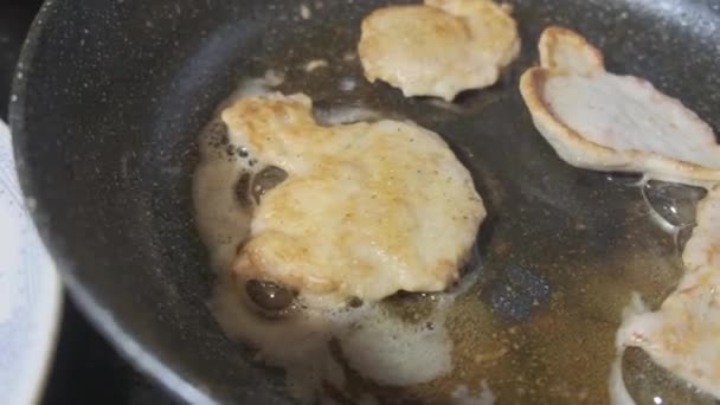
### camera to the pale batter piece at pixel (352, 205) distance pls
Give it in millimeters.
around 506 mm

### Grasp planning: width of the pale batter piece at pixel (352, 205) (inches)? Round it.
around 3 in

